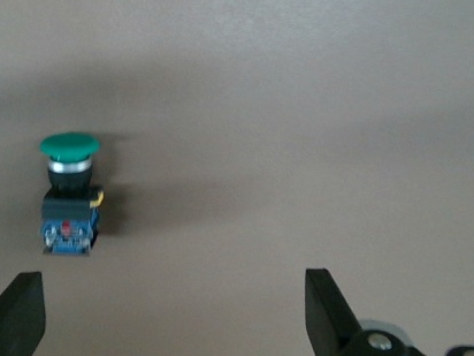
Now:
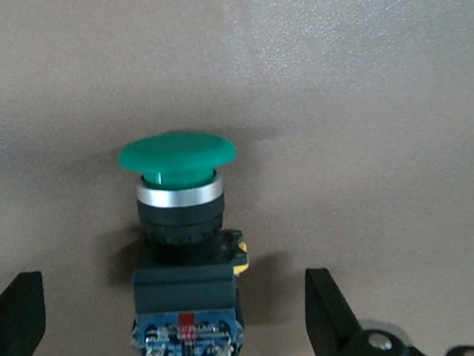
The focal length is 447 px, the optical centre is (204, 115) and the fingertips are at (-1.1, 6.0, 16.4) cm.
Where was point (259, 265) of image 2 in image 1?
[108, 201]
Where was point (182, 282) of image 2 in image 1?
[65, 206]
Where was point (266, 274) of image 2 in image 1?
[111, 206]
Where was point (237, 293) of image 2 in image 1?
[98, 216]
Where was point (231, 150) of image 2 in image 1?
[98, 145]
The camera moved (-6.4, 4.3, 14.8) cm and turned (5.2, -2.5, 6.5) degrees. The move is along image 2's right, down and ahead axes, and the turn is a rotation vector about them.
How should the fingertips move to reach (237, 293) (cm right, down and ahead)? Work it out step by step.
Same point in image 1: (98, 216)
Lens distortion: small
With the camera's turn undone = (98, 216) rotated by (-5.2, 2.5, -6.5) degrees = (130, 269)
Shift in x = 130 - 237 = -107 px
Pixels from centre = 130 - 204 = -74 px
Depth = (focal length * move right - pixels from centre * move ahead) / shift = (447 * (-6.4) - (-74) * 14.8) / (-107) = (-2860.8 - (-1095.2)) / (-107) = -1765.6 / (-107) = 16.5 cm
Right of the camera = (x - centre x) * depth / focal length = (237 - 204) * 16.5 / 447 = 1.2 cm
Down from the camera = (y - centre y) * depth / focal length = (293 - 115) * 16.5 / 447 = 6.6 cm
From the fingertips = (right, down, depth) - fingertips = (1.2, 6.6, 16.5) - (-1.1, 6.0, 16.4) = (2.3, 0.6, 0.1) cm
Is that point where the fingertips would close? maybe
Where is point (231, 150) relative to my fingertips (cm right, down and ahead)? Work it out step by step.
Same point in image 1: (98, 145)
Lens distortion: small
With the camera's turn undone = (98, 145) rotated by (-5.2, 2.5, -6.5) degrees = (124, 196)
Shift in x = 124 - 231 = -107 px
Pixels from centre = 124 - 204 = -80 px
Depth = (focal length * move right - pixels from centre * move ahead) / shift = (447 * (-6.4) - (-80) * 14.8) / (-107) = (-2860.8 - (-1184)) / (-107) = -1676.8 / (-107) = 15.7 cm
Right of the camera = (x - centre x) * depth / focal length = (231 - 204) * 15.7 / 447 = 0.9 cm
Down from the camera = (y - centre y) * depth / focal length = (150 - 115) * 15.7 / 447 = 1.2 cm
From the fingertips = (right, down, depth) - fingertips = (0.9, 1.2, 15.7) - (-1.1, 6.0, 16.4) = (2.0, -4.8, -0.7) cm
Is that point where the fingertips would close? no
